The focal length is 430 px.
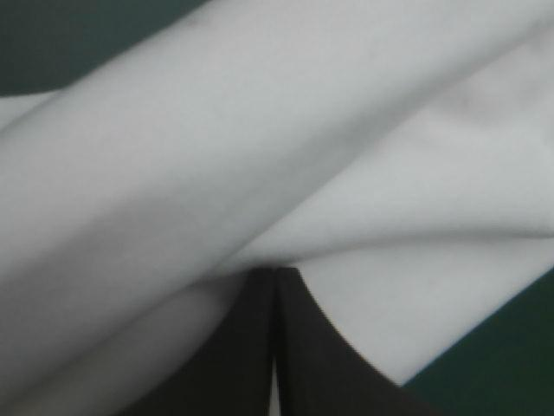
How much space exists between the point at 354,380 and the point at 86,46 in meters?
0.094

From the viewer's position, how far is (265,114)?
0.340 feet

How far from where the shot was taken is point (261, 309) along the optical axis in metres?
0.092

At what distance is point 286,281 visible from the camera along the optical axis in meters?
0.106

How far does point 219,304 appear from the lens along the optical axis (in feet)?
0.383

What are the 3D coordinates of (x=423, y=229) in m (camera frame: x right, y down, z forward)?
(0.046, 0.013, 0.132)

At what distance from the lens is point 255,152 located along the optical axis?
0.104 metres

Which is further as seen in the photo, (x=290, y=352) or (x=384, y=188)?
(x=384, y=188)

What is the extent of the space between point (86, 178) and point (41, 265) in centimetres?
2.0

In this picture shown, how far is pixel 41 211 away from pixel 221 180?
0.039 m

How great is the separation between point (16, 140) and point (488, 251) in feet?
0.467

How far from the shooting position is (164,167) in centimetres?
9.7

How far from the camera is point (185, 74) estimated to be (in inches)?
3.86

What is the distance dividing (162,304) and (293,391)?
0.057 metres

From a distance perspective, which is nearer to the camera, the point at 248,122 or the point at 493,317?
the point at 248,122

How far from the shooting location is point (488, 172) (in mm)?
137

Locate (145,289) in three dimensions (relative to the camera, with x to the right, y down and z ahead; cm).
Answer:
(-3.0, 2.4, 10.1)

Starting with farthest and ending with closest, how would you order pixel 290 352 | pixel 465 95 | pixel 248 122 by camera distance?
pixel 465 95 > pixel 248 122 > pixel 290 352

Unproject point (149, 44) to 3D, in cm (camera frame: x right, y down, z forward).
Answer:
(-2.8, -3.2, 9.8)

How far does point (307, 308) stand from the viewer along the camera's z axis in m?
0.093

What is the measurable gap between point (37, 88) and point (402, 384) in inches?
5.34

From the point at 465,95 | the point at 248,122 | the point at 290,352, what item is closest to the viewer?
the point at 290,352
